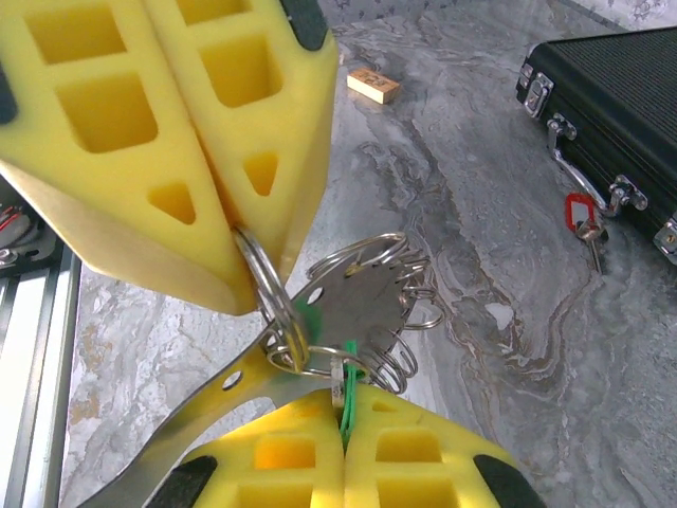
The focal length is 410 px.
Is the distance from the camera to the surface at (501,146) greater than the distance to the surface at (110,79)?
Yes

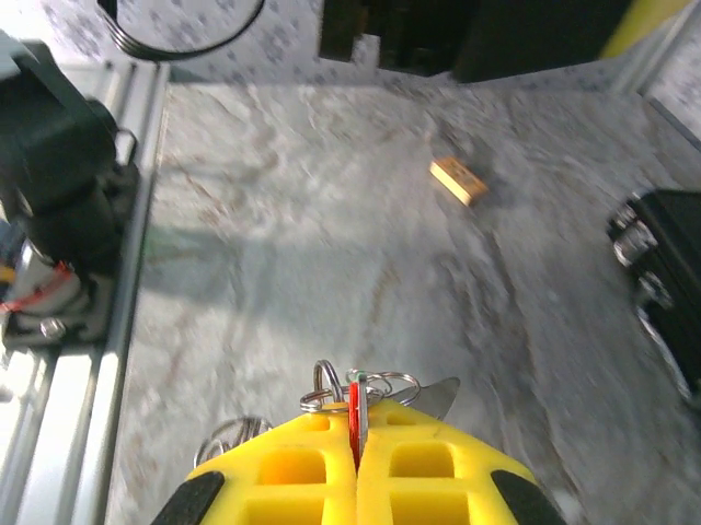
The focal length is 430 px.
Is the distance from the camera to the surface at (306,432) greater than the distance to the surface at (197,270)?
No

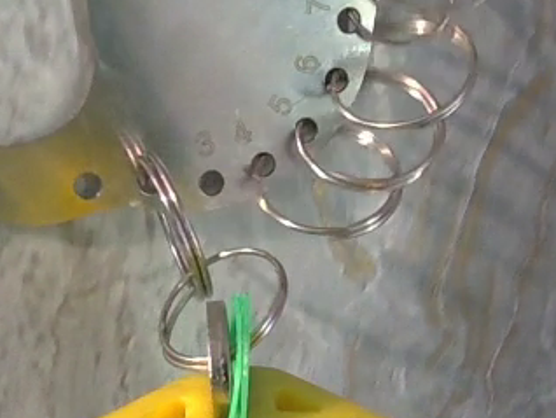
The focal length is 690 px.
Is the distance from the camera to the surface at (486,331) greater than the distance to the surface at (368,123)?
Yes

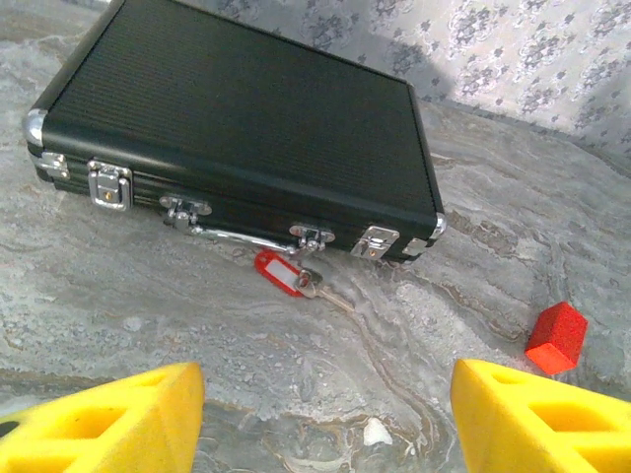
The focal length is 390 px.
Is the distance from the camera to the surface at (205,254) greater than the distance to the surface at (536,22)?
No

